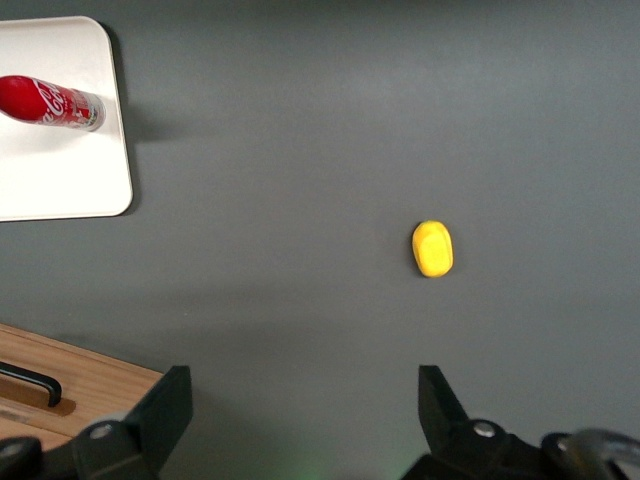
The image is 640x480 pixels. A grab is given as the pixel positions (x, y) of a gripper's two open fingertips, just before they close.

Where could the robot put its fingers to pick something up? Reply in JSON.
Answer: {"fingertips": [[405, 252], [453, 241]]}

